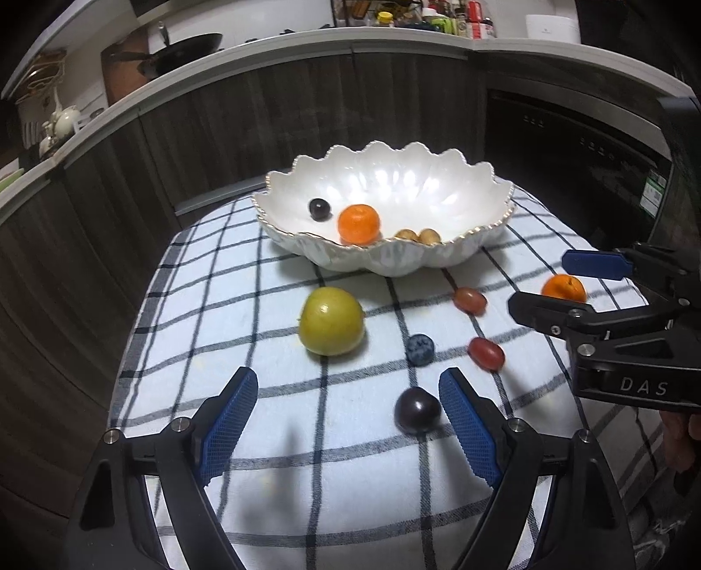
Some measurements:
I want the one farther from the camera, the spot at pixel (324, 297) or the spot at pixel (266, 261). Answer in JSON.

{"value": "spot at pixel (266, 261)"}

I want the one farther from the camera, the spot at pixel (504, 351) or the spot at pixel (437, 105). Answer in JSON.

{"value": "spot at pixel (437, 105)"}

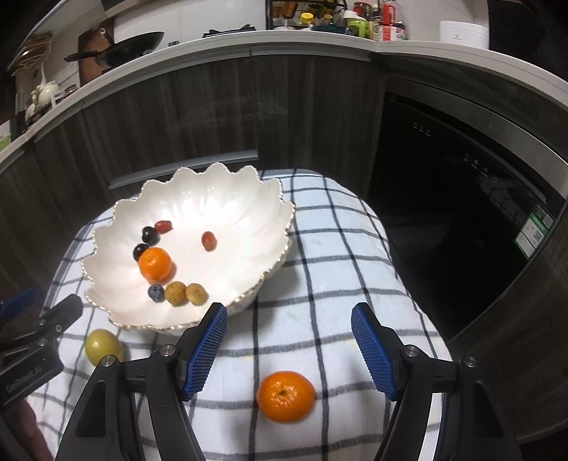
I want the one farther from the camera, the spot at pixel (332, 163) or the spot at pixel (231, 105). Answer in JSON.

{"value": "spot at pixel (332, 163)"}

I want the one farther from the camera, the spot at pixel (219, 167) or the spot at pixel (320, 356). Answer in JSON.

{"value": "spot at pixel (219, 167)"}

